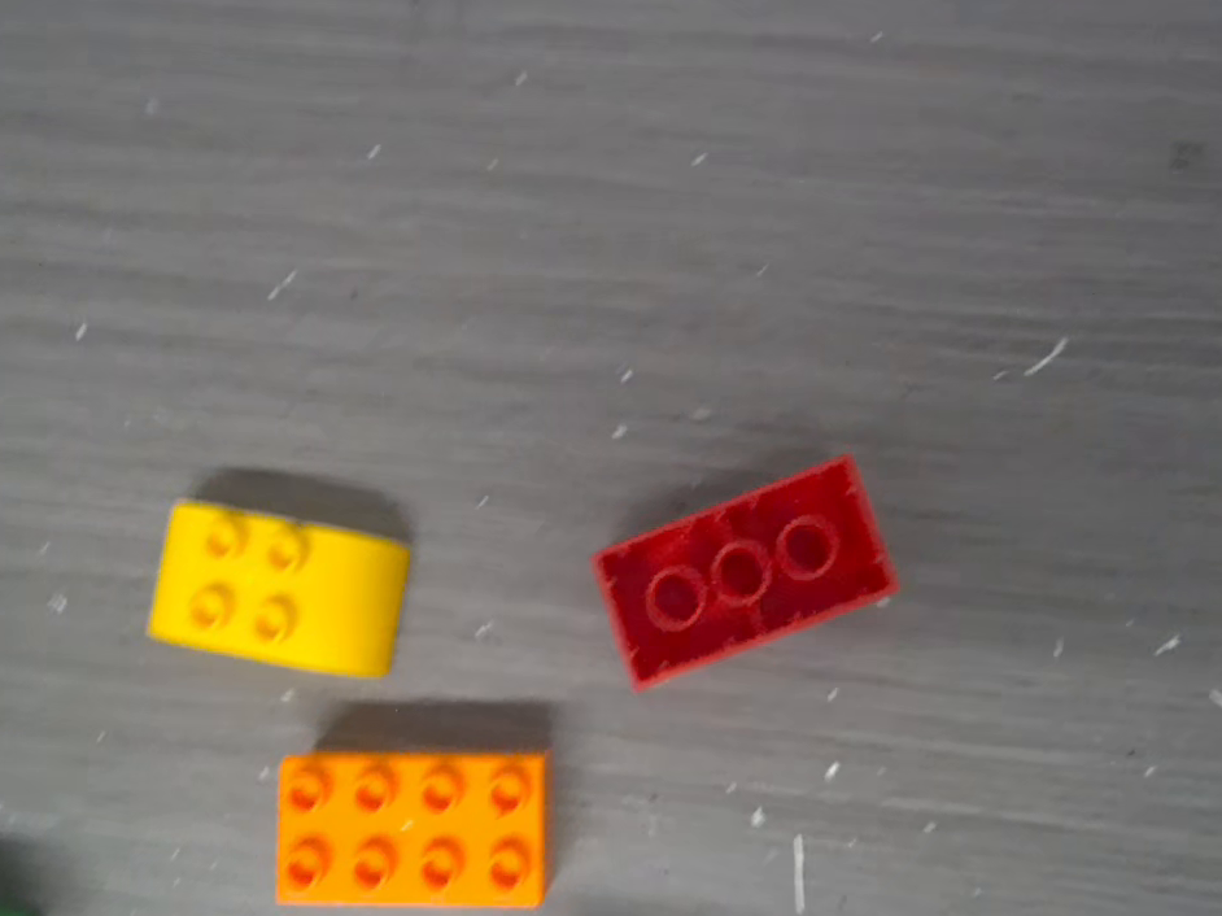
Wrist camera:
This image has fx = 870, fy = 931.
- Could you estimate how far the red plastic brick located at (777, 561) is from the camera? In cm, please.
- 19.6cm
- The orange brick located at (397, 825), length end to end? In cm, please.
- 6.2cm
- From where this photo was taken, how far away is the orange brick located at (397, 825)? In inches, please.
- 7.8in
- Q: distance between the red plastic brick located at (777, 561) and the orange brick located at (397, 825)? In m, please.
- 0.103m
